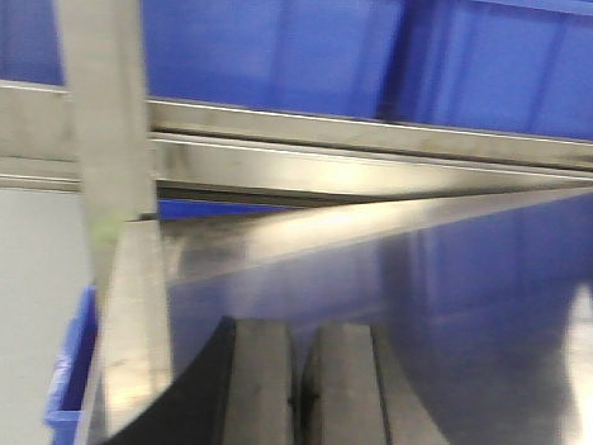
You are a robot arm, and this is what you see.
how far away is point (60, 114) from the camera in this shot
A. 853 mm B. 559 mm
B
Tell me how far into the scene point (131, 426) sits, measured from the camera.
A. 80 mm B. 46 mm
A
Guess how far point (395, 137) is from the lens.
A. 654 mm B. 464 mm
A
